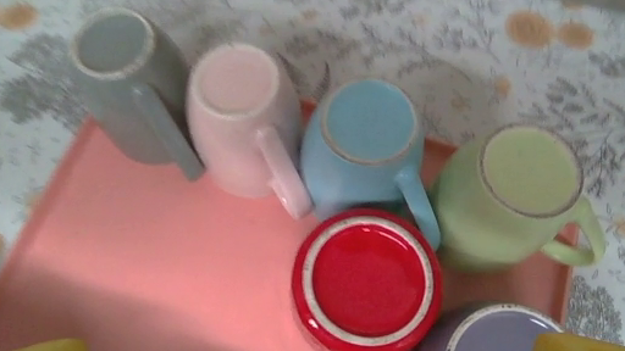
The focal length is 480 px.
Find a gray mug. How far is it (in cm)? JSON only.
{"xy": [132, 71], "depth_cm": 28.3}
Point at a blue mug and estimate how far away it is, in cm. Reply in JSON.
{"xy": [363, 144], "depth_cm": 26.4}
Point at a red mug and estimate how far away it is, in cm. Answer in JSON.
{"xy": [368, 274], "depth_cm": 25.8}
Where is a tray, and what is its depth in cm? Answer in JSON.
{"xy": [153, 266], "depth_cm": 34.3}
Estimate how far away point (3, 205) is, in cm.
36.4
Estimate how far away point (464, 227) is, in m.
0.281
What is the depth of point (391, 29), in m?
0.420
